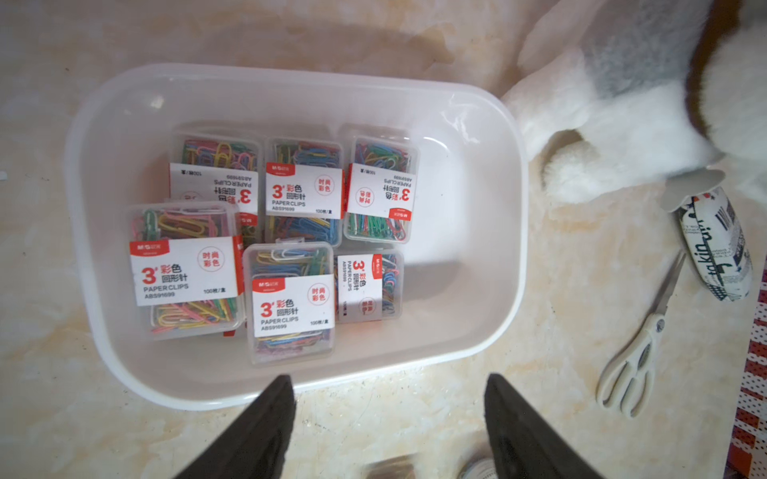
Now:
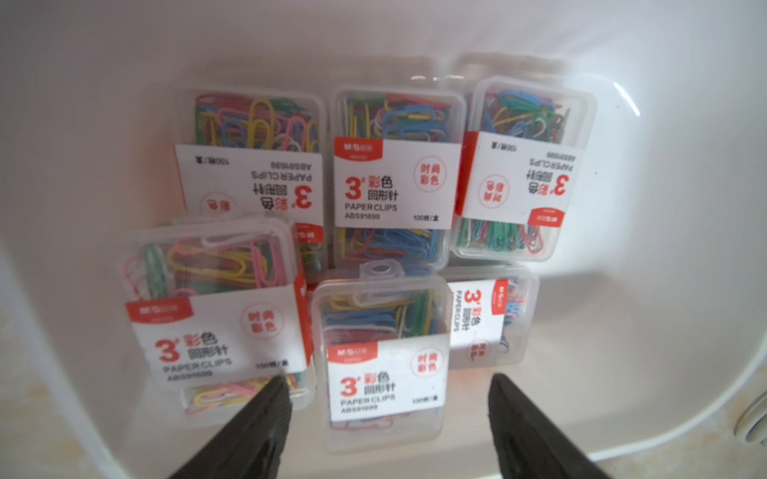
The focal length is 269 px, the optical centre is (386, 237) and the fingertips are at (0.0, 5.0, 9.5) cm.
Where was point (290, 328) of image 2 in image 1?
[228, 265]
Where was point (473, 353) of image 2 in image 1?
[364, 308]
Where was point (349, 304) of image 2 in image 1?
[269, 260]
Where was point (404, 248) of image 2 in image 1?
[312, 232]
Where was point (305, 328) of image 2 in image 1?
[238, 268]
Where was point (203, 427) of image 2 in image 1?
[164, 340]
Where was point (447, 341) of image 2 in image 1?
[333, 281]
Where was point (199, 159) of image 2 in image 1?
[183, 172]
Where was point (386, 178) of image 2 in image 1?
[297, 186]
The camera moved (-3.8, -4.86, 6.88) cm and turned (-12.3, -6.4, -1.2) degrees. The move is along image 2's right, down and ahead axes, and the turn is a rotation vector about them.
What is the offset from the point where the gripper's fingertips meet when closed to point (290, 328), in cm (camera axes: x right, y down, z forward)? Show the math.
Match in image 1: (228, 265)
Lens distortion: small
Corrected for the turn = (228, 265) rotated by (12.3, 6.4, 1.2) degrees = (266, 204)
Shift in y = 204 - 328 = -124 px
Pixels from centre = 204 - 237 = -33 px
Depth = (focal length * move down - pixels from centre * move ahead) / shift = (269 * (-4.86) - (-33) * 6.88) / (-124) = (-1307.34 - (-227.04)) / (-124) = -1080.3 / (-124) = 8.7 cm
Right of the camera = (x - centre x) * depth / focal length = (290 - 386) * 8.7 / 269 = -3.1 cm
Down from the camera = (y - centre y) * depth / focal length = (328 - 237) * 8.7 / 269 = 2.9 cm
Offset = (right, down, depth) - fingertips = (-3.1, 2.9, 8.7) - (0.0, 5.0, 9.5) = (-3.1, -2.1, -0.8) cm
Between the fingers? no
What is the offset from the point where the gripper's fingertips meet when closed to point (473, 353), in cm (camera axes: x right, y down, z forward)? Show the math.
Match in image 1: (364, 308)
Lens distortion: small
Corrected for the turn = (364, 308) rotated by (12.3, 6.4, 1.2) degrees = (394, 248)
Shift in y = 248 - 353 = -105 px
Pixels from centre = 248 - 237 = 11 px
Depth = (focal length * move down - pixels from centre * move ahead) / shift = (269 * (-4.86) - 11 * 6.88) / (-105) = (-1307.34 - 75.68) / (-105) = -1383.02 / (-105) = 13.2 cm
Right of the camera: about 4.2 cm
Down from the camera: about 5.3 cm
Offset = (right, down, depth) - fingertips = (4.2, 5.3, 13.2) - (0.0, 5.0, 9.5) = (4.2, 0.3, 3.7) cm
Between the fingers? no
